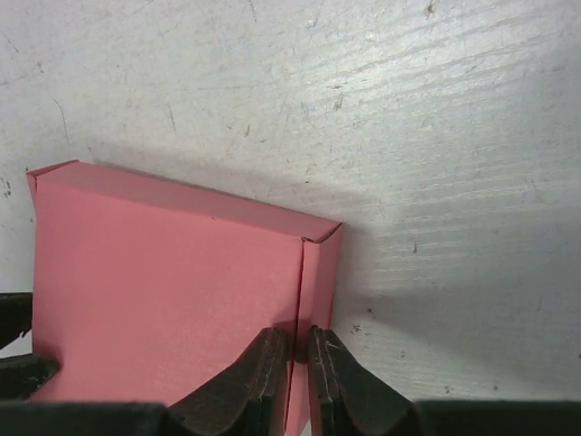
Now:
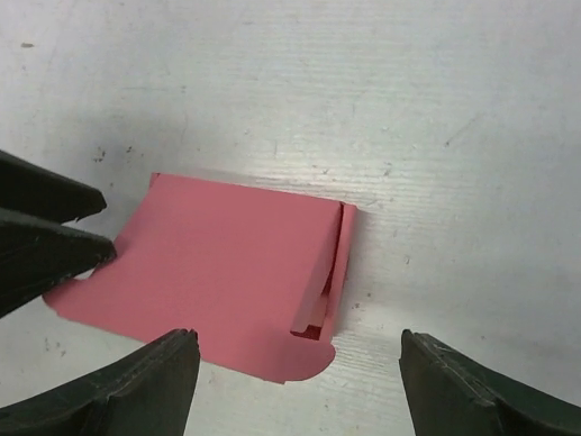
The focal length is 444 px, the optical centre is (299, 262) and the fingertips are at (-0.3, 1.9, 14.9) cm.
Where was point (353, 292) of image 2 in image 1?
[345, 310]
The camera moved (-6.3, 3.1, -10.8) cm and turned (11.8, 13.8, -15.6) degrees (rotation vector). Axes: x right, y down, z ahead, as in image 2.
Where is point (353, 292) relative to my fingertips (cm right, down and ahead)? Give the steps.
Match in image 1: (345, 310)
Lens distortion: small
With the camera's turn undone = (345, 310) rotated by (-11.8, -13.8, 15.6) degrees = (210, 402)
Parallax in x = 210 - 353 = -143 px
Pixels from centre = 210 - 299 = -89 px
Depth = (focal length * move right - pixels from centre * move ahead) / parallax = (444 * (-6.3) - (-89) * (-10.8)) / (-143) = (-2797.2 - 961.2) / (-143) = -3758.4 / (-143) = 26.3 cm
Right of the camera = (x - centre x) * depth / focal length = (353 - 299) * 26.3 / 444 = 3.2 cm
Down from the camera = (y - centre y) * depth / focal length = (292 - 262) * 26.3 / 444 = 1.8 cm
From the fingertips = (right, down, depth) - fingertips = (3.2, 1.8, 26.3) - (-0.3, 1.9, 14.9) = (3.5, -0.1, 11.4) cm
Between the fingers? no
